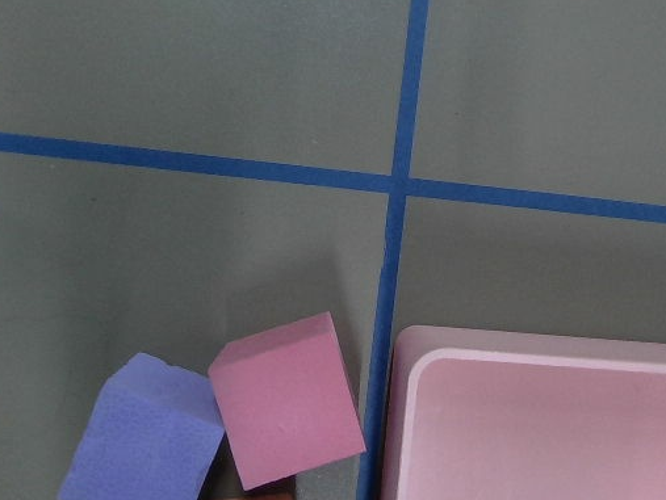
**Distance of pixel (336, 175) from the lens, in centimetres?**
That's 33.3 centimetres.

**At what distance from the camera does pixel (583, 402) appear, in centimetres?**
Estimated at 34.5 centimetres.

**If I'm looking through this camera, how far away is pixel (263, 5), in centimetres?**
Its depth is about 32.4 centimetres.

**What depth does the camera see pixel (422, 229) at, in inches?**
The camera is 13.2 inches from pixel (422, 229).

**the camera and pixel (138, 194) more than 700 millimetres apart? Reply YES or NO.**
NO.

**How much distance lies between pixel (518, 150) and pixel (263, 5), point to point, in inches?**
Straight line: 6.3 inches.

